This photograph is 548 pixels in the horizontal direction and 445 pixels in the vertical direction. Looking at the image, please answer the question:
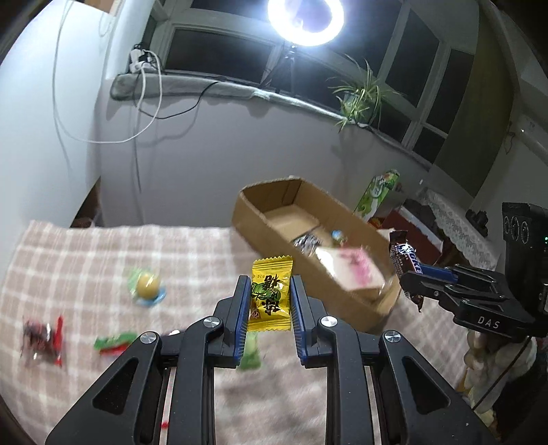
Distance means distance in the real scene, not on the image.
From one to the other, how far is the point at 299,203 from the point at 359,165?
1.810ft

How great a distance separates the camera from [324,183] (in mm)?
824

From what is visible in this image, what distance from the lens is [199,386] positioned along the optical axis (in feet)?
0.15

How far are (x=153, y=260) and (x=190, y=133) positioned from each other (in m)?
0.46

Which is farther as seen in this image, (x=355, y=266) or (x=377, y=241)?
(x=377, y=241)

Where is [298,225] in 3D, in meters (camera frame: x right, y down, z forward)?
(0.051, -0.004, 0.370)

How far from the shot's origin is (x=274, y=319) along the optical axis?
0.354ft

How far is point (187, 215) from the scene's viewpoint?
2.367 feet

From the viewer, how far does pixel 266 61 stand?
3.383 feet

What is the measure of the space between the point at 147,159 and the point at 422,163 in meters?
1.29

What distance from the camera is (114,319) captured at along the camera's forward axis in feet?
0.51

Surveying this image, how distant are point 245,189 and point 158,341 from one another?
0.26 metres

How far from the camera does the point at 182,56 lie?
86.4 centimetres

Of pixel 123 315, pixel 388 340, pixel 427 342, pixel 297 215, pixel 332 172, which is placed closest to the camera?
pixel 388 340

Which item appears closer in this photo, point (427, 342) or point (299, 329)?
point (299, 329)

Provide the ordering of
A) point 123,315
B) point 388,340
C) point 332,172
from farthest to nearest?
point 332,172 → point 123,315 → point 388,340

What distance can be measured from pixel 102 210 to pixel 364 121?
40.69 inches

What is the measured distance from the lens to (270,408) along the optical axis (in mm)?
141

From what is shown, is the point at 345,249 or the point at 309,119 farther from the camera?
the point at 309,119

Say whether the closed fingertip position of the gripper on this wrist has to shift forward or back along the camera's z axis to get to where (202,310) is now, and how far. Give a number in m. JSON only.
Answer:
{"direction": "forward", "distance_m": 0.074}

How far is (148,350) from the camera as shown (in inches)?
2.23

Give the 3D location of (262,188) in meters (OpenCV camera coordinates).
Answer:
(-0.012, -0.062, 0.334)

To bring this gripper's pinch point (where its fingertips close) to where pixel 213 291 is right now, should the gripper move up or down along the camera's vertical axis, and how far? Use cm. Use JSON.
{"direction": "down", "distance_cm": 3.8}

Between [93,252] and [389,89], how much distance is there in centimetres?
195.2

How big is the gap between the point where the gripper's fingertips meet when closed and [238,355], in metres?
0.07

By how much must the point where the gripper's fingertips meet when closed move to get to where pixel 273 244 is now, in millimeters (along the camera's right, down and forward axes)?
(5, -14, 130)

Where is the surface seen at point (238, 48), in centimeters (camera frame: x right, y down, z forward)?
(-19.3, -109.4, 92.9)
